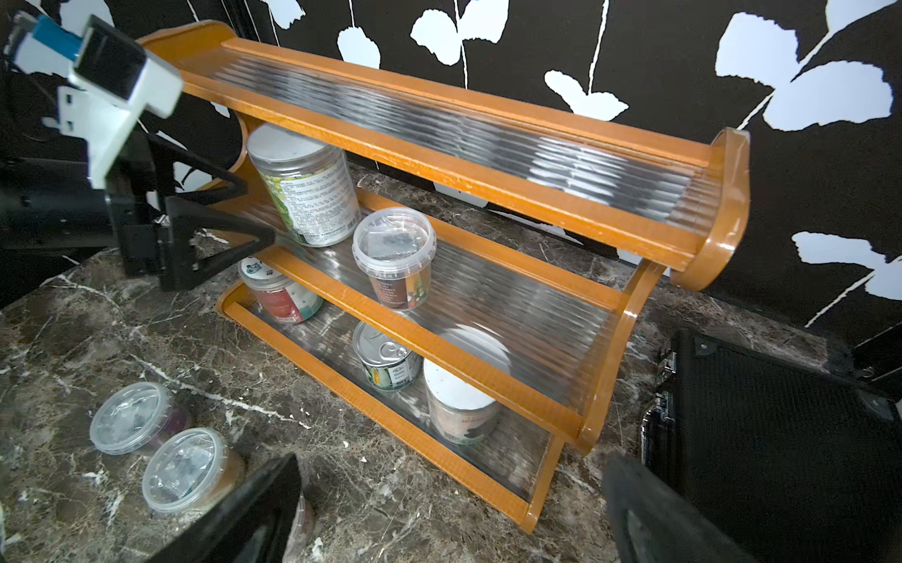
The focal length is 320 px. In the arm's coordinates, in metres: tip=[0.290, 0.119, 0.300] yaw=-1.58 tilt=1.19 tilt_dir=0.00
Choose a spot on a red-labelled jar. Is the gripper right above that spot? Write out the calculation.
Red-labelled jar: pixel (280, 296)
Going straight down, the gripper lands at: (452, 552)
Error right in the image ≈ -0.223 m
Error up in the image ≈ 0.238 m
Image right, in the arm's axes = (cos(yaw), sin(yaw)) = (cos(-1.58), sin(-1.58)) = (-0.009, -1.000)
Image up, in the arm's axes = (-sin(yaw), cos(yaw)) = (1.000, -0.009)
Move = error right × image right + error up × image up = -0.223 × (-0.009, -1.000) + 0.238 × (1.000, -0.009) = (0.240, 0.221) m
Target = tip + move = (0.290, 0.119) + (0.240, 0.221) = (0.530, 0.340) m
Distance to move = √(0.240² + 0.221²) = 0.326 m
Lined up (within 0.02 m)? 0.326 ≥ 0.02, so no
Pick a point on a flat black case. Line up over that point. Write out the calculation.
Flat black case: pixel (762, 439)
Going straight down, the gripper lands at: (452, 552)
Error right in the image ≈ 0.305 m
Error up in the image ≈ 0.081 m
Image right, in the arm's axes = (cos(yaw), sin(yaw)) = (cos(-1.58), sin(-1.58)) = (-0.009, -1.000)
Image up, in the arm's axes = (-sin(yaw), cos(yaw)) = (1.000, -0.009)
Move = error right × image right + error up × image up = 0.305 × (-0.009, -1.000) + 0.081 × (1.000, -0.009) = (0.078, -0.306) m
Target = tip + move = (0.290, 0.119) + (0.078, -0.306) = (0.368, -0.187) m
Distance to move = √(0.078² + (-0.306)²) = 0.316 m
Lined up before the move (within 0.02 m)? 0.316 ≥ 0.02, so no
